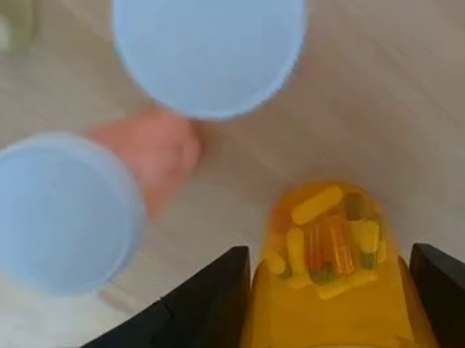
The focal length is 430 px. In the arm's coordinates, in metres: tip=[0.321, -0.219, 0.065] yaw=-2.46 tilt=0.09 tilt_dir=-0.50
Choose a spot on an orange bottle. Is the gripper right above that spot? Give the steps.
Orange bottle: at (326, 298)
Spot straight below the gripper: (329, 264)
Offset right in the image ≈ -0.002 m
Offset up in the image ≈ 0.008 m (measured in the arm's xy plane; from this camera angle, the point appears below the landing spot)
Image right, in the arm's axes = (cos(yaw), sin(yaw)) = (cos(-2.46), sin(-2.46)) = (-0.777, -0.630)
Image up, in the arm's axes = (-sin(yaw), cos(yaw)) = (0.630, -0.777)
Move = offset right × image right + offset up × image up = -0.002 × (-0.777, -0.630) + 0.008 × (0.630, -0.777) = (0.007, -0.005) m
Goal = tip + move = (0.321, -0.219) + (0.007, -0.005) = (0.328, -0.224) m
Length of the move = √(0.007² + (-0.005)²) = 0.009 m
Lined up (within 0.02 m)? 0.009 < 0.02, so yes
